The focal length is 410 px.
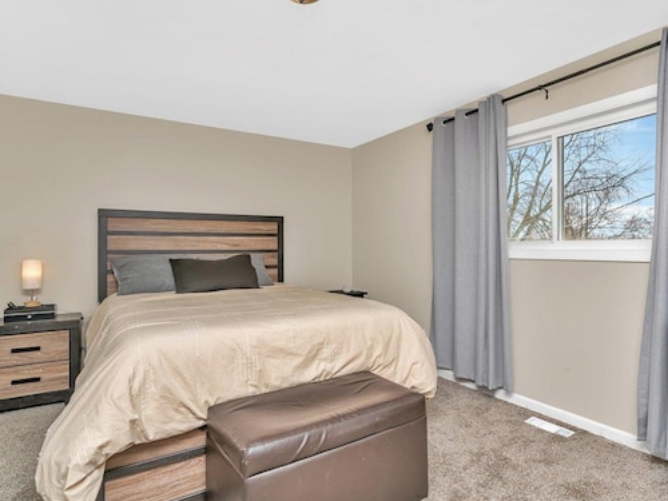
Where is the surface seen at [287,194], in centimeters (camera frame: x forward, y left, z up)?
(462, 50, 63)

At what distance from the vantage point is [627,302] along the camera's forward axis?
2315mm

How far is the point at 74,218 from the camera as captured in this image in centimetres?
364

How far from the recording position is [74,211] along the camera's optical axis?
143 inches

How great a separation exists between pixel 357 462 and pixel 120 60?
276cm

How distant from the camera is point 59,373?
3.20 metres

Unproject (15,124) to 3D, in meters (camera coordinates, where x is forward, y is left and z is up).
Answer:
(3.45, 2.53, 1.01)

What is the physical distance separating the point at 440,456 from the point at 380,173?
298 cm

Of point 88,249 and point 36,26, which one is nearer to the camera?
point 36,26

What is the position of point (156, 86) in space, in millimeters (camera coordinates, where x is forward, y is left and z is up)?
(3157, 1314, 1230)

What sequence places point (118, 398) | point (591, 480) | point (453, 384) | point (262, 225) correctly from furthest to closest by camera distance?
1. point (262, 225)
2. point (453, 384)
3. point (591, 480)
4. point (118, 398)

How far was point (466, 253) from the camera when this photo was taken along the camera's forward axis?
10.7 feet

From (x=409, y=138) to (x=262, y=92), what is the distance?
4.97 feet

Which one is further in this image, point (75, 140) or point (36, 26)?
point (75, 140)

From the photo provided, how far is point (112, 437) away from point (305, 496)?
29.6 inches

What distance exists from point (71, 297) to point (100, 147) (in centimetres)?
131

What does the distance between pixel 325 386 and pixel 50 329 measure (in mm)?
2330

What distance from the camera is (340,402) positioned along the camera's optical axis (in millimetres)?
1785

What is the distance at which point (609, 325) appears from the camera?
2.40 m

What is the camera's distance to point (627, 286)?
91.2 inches

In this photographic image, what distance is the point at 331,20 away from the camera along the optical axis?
2182 millimetres

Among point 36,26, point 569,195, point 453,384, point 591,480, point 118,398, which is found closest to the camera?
point 118,398

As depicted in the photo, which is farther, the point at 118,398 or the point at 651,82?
the point at 651,82
